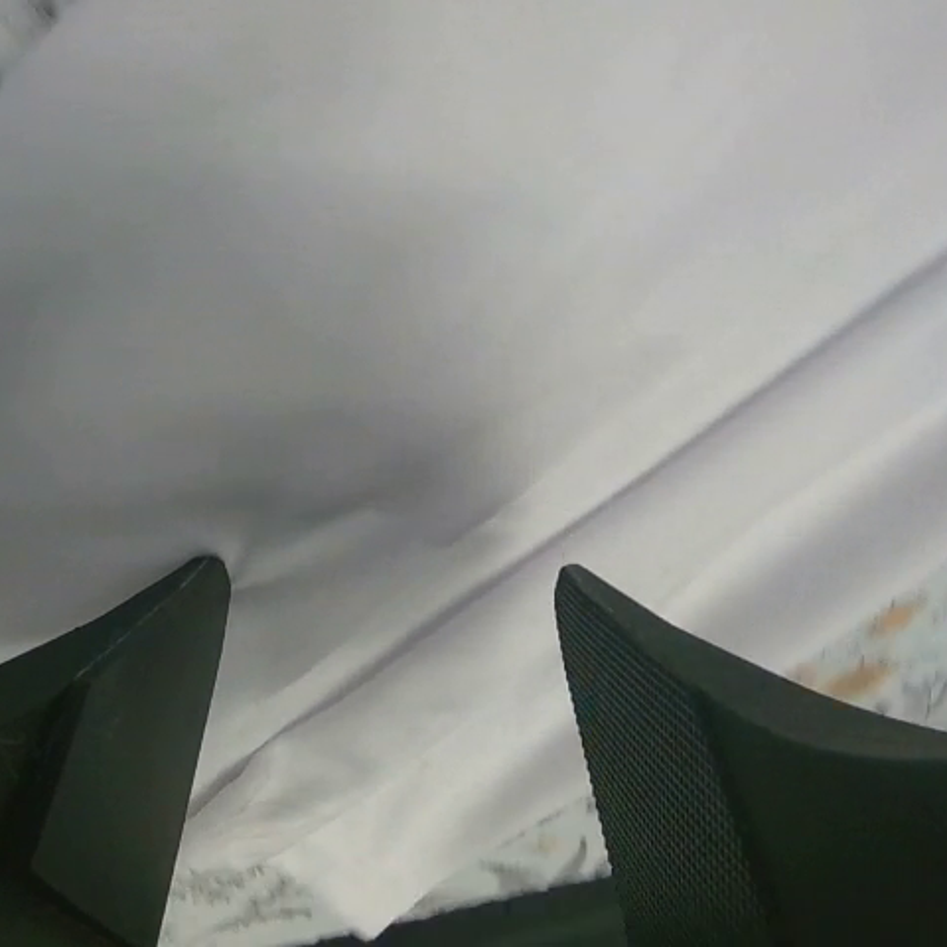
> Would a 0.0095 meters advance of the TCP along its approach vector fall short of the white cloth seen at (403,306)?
yes
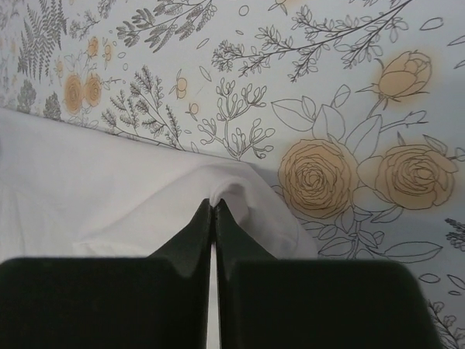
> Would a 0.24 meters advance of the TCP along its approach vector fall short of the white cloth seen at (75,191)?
no
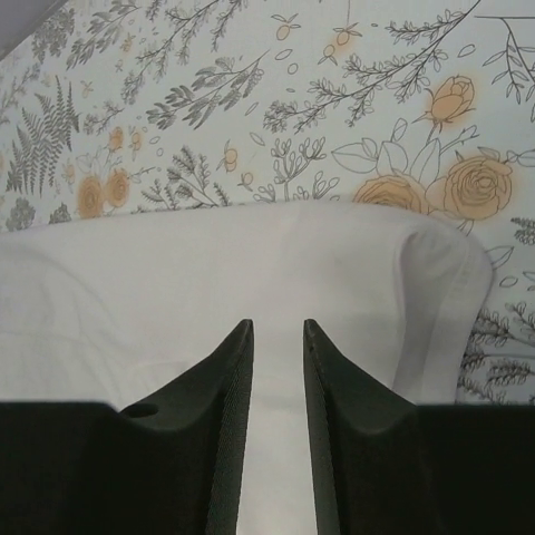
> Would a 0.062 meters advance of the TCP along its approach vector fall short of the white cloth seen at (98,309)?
yes
